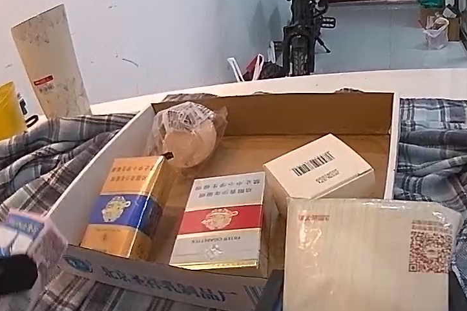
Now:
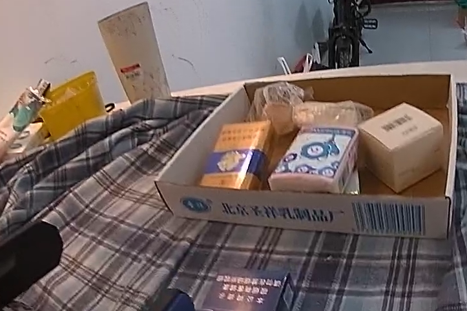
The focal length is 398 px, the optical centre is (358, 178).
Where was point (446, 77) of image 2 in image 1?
[387, 96]
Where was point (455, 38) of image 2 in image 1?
[416, 38]
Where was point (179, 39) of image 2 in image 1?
[124, 39]
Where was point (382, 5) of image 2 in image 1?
[342, 3]
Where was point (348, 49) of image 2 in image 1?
[303, 49]
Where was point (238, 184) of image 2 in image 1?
[119, 242]
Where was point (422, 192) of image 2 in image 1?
hidden
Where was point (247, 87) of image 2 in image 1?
[154, 107]
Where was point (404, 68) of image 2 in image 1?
[346, 78]
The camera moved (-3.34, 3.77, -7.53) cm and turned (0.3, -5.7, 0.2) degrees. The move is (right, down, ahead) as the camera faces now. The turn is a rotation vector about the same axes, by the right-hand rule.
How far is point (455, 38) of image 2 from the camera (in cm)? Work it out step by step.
Match in image 1: (416, 38)
Lens distortion: too large to triangulate
Estimated depth ≈ 285.9 cm
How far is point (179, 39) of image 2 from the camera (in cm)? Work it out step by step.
Match in image 1: (124, 39)
Lens distortion: too large to triangulate
Estimated depth ≈ 121.9 cm
